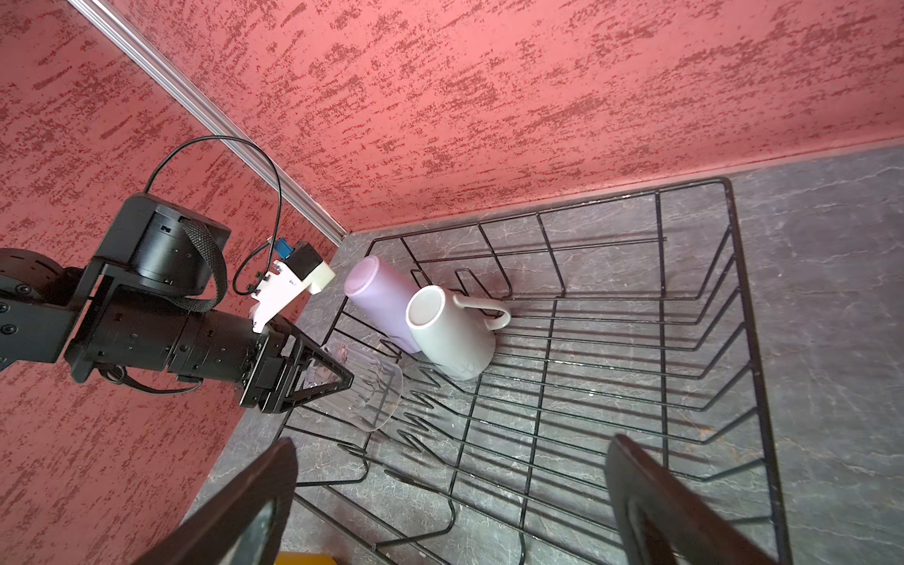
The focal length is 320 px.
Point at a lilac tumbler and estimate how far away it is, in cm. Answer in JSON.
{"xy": [381, 291], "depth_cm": 39.6}
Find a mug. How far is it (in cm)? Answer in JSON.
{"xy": [450, 328], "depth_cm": 34.0}
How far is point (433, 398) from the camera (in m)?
0.436
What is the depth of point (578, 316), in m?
0.392
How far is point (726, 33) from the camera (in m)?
0.312
